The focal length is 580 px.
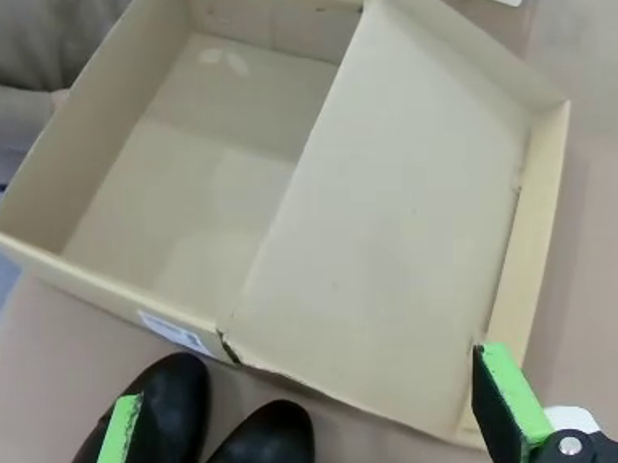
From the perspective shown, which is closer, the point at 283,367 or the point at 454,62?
the point at 283,367

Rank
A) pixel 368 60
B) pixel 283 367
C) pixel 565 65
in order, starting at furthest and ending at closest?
pixel 565 65 → pixel 368 60 → pixel 283 367

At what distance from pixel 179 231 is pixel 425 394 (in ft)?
0.854

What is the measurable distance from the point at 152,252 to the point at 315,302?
190 millimetres

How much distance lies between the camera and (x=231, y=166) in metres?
0.553

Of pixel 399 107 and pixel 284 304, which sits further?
pixel 399 107

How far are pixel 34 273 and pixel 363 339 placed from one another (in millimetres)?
290

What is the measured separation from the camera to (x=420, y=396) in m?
0.439

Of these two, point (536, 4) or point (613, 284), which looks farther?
point (536, 4)

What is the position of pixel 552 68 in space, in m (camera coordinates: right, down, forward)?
(0.273, -0.180, 0.596)

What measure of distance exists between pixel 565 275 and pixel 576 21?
0.338m

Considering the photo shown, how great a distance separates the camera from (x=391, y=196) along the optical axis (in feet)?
1.498

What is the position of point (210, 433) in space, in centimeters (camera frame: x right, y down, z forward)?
(-7.8, 16.3, 44.7)

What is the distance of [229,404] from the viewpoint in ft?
1.505

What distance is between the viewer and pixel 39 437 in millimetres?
446

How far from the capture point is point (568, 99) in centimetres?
54.1

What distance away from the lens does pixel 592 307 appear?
47.7 cm

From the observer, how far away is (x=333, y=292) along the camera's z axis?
1.342ft

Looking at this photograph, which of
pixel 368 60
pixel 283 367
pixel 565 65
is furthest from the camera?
pixel 565 65

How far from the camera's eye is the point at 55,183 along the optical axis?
0.489 m

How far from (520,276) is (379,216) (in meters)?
0.137

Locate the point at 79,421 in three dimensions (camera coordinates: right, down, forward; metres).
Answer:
(-0.193, 0.163, 0.452)

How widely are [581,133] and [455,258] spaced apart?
0.212m
